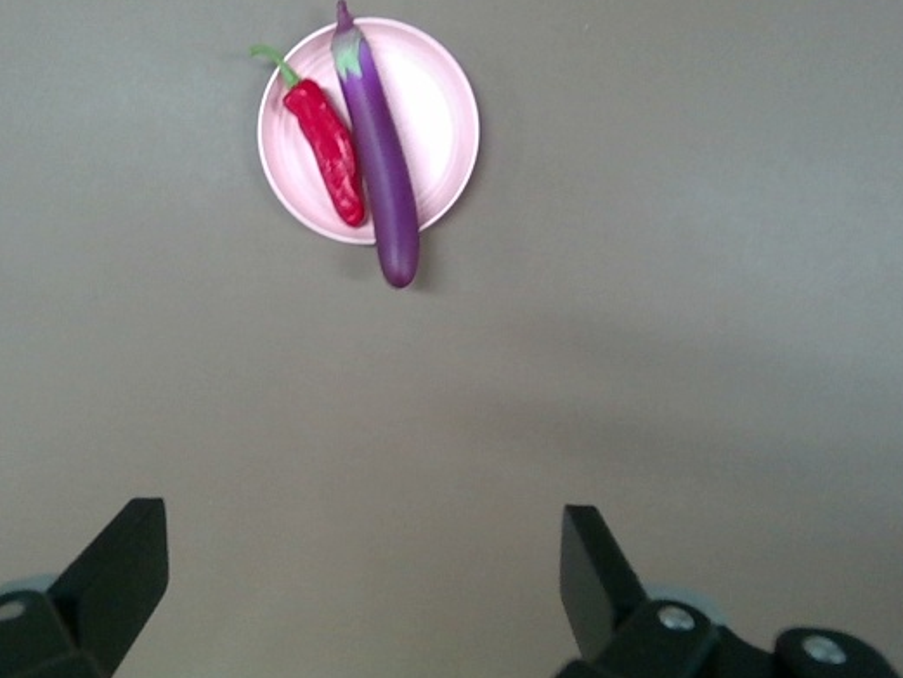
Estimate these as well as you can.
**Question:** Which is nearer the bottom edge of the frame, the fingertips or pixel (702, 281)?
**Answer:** The fingertips.

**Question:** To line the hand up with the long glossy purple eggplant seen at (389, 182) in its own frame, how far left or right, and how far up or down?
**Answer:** Left 0.6 cm; up 11.7 cm.

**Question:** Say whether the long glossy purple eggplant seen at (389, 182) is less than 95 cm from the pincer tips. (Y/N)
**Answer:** Y.

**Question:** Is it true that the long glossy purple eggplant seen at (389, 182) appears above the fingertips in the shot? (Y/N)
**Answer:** Y.

